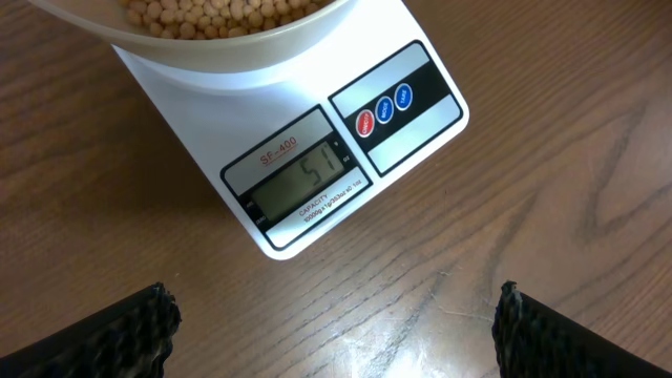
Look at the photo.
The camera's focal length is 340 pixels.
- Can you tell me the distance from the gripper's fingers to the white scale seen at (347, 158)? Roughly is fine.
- approx. 5 inches
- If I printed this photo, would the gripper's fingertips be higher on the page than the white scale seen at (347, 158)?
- no
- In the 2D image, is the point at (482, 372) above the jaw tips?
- no
